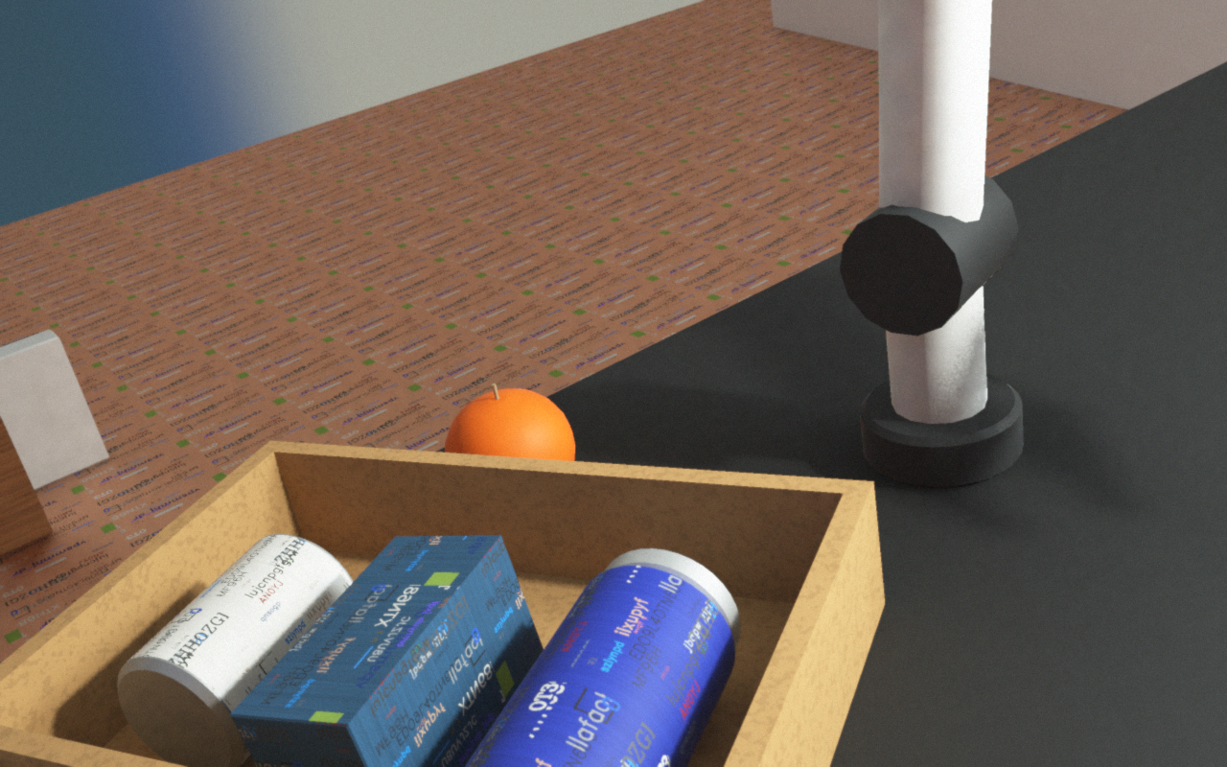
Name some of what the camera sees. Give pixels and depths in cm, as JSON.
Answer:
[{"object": "jar", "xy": [624, 672], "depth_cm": 49.3}, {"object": "can", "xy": [226, 650], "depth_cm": 57.3}]

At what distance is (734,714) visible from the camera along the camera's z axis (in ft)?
1.86

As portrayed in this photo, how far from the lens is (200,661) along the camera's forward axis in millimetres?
563

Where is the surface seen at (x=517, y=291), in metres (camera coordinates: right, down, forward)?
(-0.241, -0.229, 3.003)

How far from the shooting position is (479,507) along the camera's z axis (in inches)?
27.22

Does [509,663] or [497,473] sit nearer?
[509,663]

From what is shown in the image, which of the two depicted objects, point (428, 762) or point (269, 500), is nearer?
point (428, 762)

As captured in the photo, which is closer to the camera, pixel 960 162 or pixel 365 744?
pixel 365 744

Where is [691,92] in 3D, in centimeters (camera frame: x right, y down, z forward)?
(29.6, -110.1, 454.3)

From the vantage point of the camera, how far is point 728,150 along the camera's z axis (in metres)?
3.78

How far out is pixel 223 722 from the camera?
1.835 ft

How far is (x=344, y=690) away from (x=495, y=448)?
246mm

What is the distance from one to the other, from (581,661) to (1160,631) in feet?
0.93

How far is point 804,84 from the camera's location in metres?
4.34

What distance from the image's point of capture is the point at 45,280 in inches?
150.49

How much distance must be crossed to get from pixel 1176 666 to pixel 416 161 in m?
4.02

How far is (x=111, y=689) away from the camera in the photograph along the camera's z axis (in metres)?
0.63

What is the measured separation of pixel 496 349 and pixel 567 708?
2.25 m
